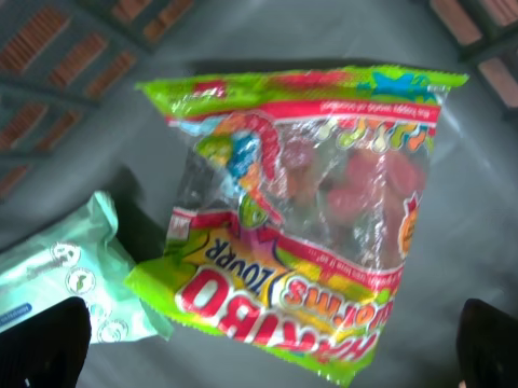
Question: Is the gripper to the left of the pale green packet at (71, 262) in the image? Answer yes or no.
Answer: no

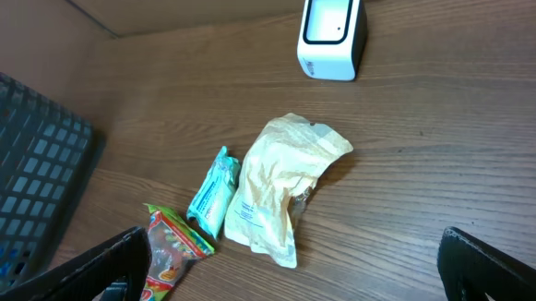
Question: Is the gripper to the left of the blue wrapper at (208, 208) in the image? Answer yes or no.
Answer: no

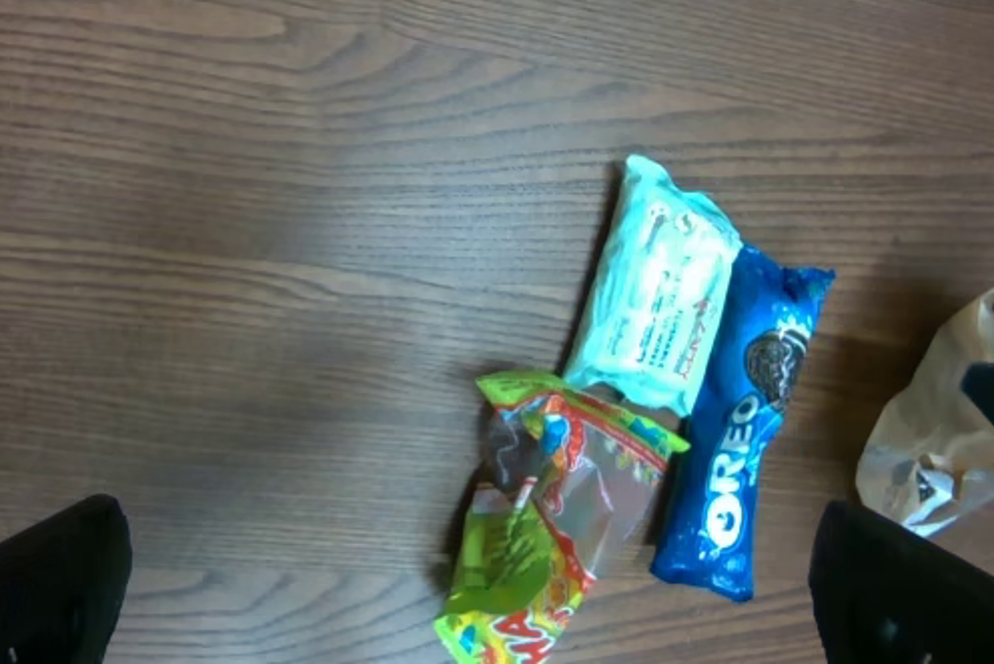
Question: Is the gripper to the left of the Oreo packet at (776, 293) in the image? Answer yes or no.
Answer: yes

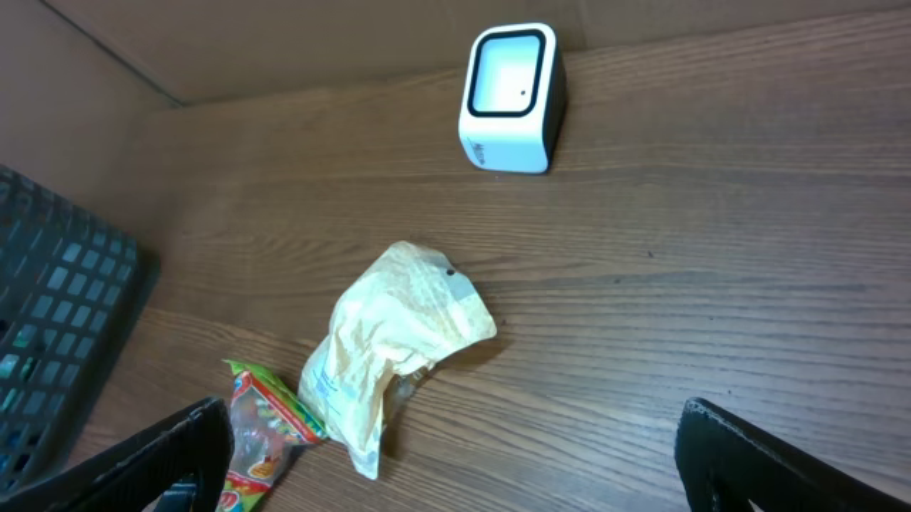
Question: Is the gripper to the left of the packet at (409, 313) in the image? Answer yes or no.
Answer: no

